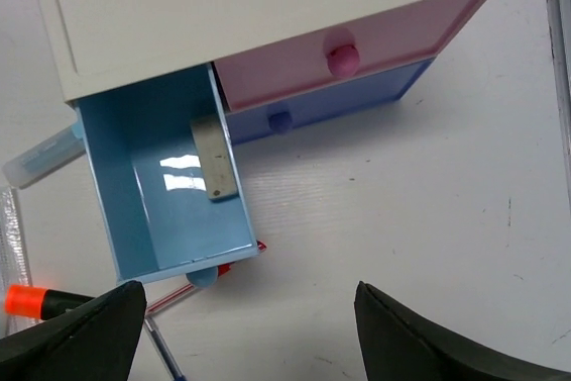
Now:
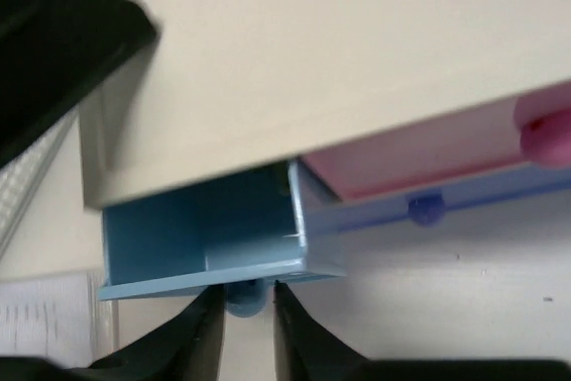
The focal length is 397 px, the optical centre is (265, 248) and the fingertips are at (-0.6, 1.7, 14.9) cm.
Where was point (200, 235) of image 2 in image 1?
[128, 142]
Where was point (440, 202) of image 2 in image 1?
[289, 117]
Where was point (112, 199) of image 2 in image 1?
[83, 93]
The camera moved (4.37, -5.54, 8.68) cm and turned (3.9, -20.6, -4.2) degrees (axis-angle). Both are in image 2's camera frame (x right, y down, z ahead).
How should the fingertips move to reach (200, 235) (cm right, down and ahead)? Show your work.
In image 1: (128, 142)
Lens distortion: small
With the camera's turn undone = (128, 142) rotated by (-3.9, 20.6, 4.2) degrees = (283, 171)
Parallax in x = 283 - 200 = 83 px
Pixels from centre = 283 - 265 = 18 px
Depth = (focal length * move right - pixels from centre * move ahead) / parallax = (397 * 4.37 - 18 * 8.68) / 83 = (1734.89 - 156.24) / 83 = 1578.65 / 83 = 19.0 cm
Right of the camera = (x - centre x) * depth / focal length = (200 - 265) * 19.0 / 397 = -3.1 cm
Down from the camera = (y - centre y) * depth / focal length = (235 - 248) * 19.0 / 397 = -0.6 cm
Offset = (right, down, depth) - fingertips = (-3.1, -0.6, 19.0) - (-0.6, 1.7, 14.9) = (-2.5, -2.3, 4.1) cm
Between the fingers? no
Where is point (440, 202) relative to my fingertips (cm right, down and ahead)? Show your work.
In image 1: (289, 117)
Lens distortion: small
With the camera's turn undone = (289, 117) rotated by (-3.9, 20.6, 4.2) degrees = (450, 143)
Parallax in y = 143 - 202 = -59 px
Pixels from centre = 143 - 248 = -105 px
Depth = (focal length * move down - pixels from centre * move ahead) / parallax = (397 * (-5.54) - (-105) * 8.68) / (-59) = (-2199.38 - (-911.4)) / (-59) = -1287.98 / (-59) = 21.8 cm
Right of the camera = (x - centre x) * depth / focal length = (440 - 265) * 21.8 / 397 = 9.6 cm
Down from the camera = (y - centre y) * depth / focal length = (202 - 248) * 21.8 / 397 = -2.5 cm
Offset = (right, down, depth) - fingertips = (9.6, -2.5, 21.8) - (-0.6, 1.7, 14.9) = (10.2, -4.2, 6.9) cm
Between the fingers? no
